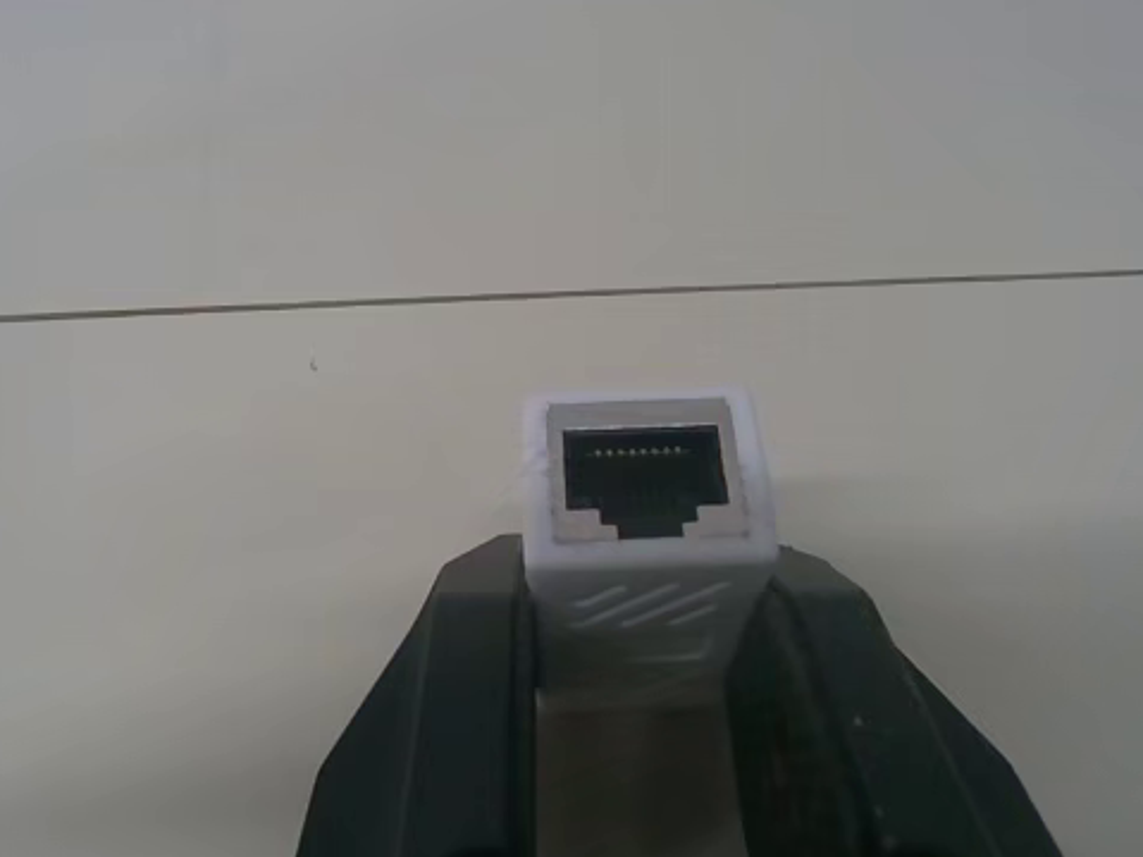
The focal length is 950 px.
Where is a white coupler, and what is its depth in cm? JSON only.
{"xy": [647, 502], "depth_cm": 7.9}
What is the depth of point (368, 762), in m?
0.064
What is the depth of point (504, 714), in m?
0.065
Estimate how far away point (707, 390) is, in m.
0.084
